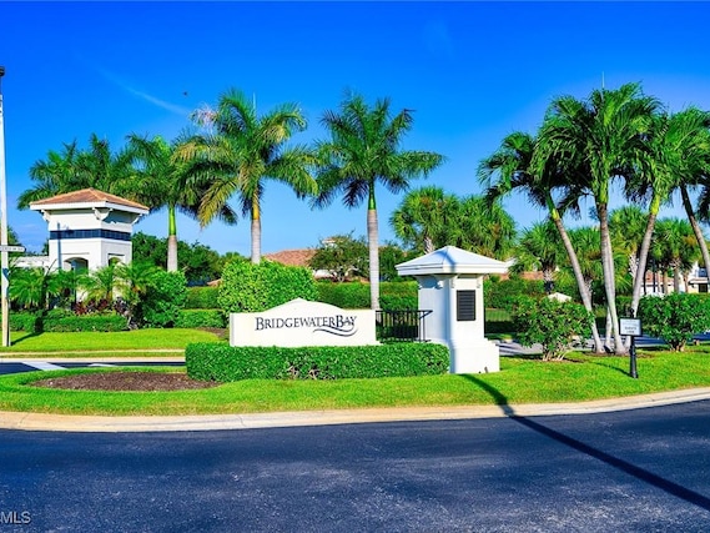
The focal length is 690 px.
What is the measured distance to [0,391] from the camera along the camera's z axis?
13.3 meters

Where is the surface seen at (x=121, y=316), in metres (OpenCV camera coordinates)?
(-10.79, 2.31, 31.93)

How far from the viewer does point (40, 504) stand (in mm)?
7138

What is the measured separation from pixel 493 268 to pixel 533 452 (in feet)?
25.3

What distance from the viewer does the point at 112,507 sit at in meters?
7.10

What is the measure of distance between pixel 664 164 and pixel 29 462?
655 inches

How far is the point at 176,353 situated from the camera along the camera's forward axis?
25309mm

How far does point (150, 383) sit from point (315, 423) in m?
4.57

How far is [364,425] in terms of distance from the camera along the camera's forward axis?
11.6 meters

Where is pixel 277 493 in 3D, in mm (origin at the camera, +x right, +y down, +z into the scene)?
(-849, 2491, 7601)

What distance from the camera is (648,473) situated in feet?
28.0

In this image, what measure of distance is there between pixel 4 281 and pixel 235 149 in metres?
11.0

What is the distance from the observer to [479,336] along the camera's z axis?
1664 cm

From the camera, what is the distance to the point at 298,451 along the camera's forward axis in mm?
9653

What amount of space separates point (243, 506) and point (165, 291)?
28560mm

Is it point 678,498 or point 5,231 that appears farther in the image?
point 5,231

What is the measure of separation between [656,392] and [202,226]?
70.0 feet

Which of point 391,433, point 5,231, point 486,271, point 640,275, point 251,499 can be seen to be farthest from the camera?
point 5,231

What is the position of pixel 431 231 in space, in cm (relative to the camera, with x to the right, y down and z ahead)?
(530, -244, 4846)

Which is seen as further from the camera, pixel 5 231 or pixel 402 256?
pixel 402 256

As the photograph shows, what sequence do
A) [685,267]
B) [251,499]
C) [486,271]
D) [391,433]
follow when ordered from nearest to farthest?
[251,499]
[391,433]
[486,271]
[685,267]

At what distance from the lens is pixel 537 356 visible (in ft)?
66.9

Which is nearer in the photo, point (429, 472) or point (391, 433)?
point (429, 472)
